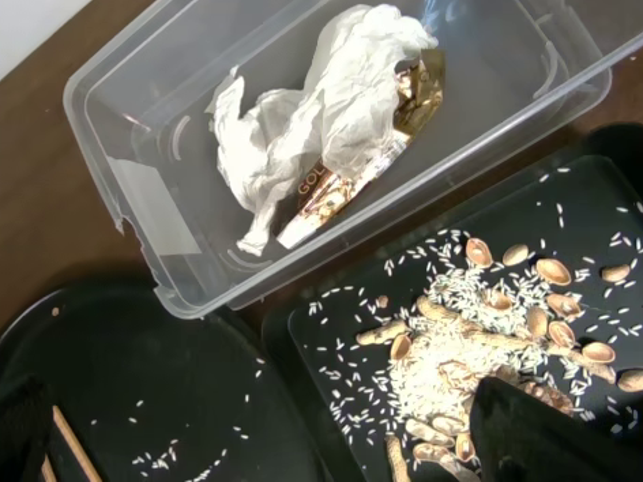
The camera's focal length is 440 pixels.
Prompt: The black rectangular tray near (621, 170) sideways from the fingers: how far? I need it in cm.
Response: It comes to 23.3 centimeters to the right.

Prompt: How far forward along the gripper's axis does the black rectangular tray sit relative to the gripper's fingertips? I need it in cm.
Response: I'd say 20.5 centimeters.

